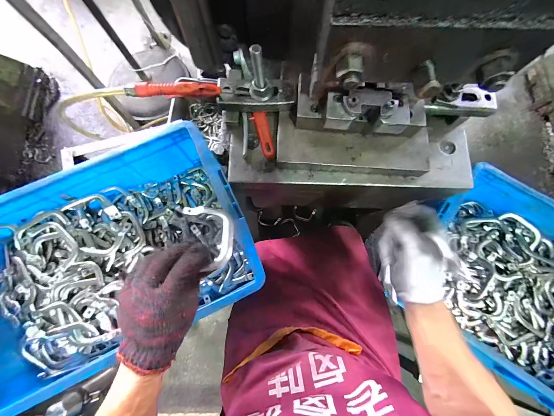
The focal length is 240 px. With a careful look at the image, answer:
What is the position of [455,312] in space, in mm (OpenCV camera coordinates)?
(409, 240, 553)

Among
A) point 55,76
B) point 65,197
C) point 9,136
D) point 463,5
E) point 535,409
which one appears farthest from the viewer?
point 55,76

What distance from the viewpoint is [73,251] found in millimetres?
461

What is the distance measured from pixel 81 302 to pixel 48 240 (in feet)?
0.456

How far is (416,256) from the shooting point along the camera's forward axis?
0.282 metres

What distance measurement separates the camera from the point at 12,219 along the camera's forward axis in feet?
1.615

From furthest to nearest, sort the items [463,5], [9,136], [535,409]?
1. [9,136]
2. [535,409]
3. [463,5]

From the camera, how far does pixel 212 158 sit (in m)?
0.448

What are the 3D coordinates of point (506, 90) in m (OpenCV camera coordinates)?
(1.337, -0.683, 1.406)

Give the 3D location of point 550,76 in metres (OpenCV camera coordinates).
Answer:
(1.486, -0.713, 1.309)

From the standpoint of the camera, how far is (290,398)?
32.6 cm

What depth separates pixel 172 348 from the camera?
11.68 inches

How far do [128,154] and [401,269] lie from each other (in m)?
0.510

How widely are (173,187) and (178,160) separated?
2.62 inches

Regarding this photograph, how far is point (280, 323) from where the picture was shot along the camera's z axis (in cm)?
53.4

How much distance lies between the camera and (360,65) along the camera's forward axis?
0.722 ft

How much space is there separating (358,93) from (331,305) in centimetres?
40.4

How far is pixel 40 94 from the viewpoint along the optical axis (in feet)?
4.512

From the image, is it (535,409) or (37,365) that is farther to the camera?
(535,409)

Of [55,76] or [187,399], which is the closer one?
[187,399]

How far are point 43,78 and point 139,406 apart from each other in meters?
1.883

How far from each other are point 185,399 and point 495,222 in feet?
4.307

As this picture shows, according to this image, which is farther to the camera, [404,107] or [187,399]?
[187,399]
